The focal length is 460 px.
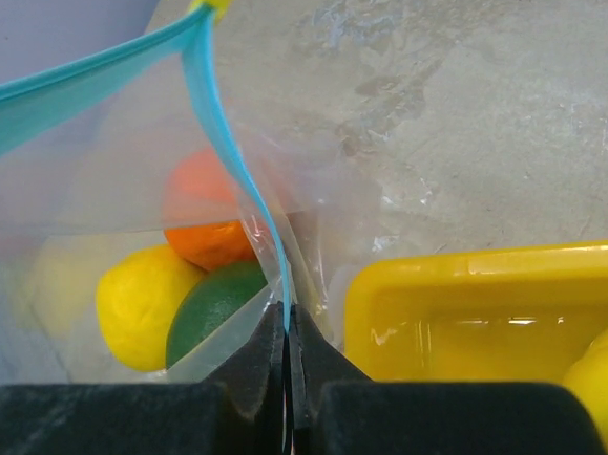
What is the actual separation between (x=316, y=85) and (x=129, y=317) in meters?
0.187

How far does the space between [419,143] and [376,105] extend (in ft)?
0.129

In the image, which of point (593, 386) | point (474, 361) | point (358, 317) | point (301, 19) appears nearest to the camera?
point (593, 386)

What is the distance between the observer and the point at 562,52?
0.221m

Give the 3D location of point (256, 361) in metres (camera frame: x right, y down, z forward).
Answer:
(-0.010, 0.028, 0.095)

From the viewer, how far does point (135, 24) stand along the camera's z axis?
45.4 cm

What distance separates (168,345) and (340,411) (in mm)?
217

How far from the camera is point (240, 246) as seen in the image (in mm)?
251

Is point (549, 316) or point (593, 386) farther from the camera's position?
point (549, 316)

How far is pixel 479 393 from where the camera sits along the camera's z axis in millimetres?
34

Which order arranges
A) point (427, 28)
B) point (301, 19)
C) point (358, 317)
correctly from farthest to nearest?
point (301, 19) → point (427, 28) → point (358, 317)

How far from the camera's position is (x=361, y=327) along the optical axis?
0.182 meters

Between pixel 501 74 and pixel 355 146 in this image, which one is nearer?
pixel 501 74

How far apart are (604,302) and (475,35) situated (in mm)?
154

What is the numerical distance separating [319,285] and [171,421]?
0.784 feet

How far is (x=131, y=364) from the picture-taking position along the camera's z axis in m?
0.266

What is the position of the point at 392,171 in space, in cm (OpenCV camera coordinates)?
(5.0, -3.2, 26.0)

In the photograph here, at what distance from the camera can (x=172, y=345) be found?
0.746 ft

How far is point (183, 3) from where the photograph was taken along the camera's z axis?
412mm

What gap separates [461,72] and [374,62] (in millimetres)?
56

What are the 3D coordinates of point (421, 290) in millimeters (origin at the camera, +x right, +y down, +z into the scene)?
(46, 25, 179)

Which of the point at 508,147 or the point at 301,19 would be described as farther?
the point at 301,19

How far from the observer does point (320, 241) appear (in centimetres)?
27.6
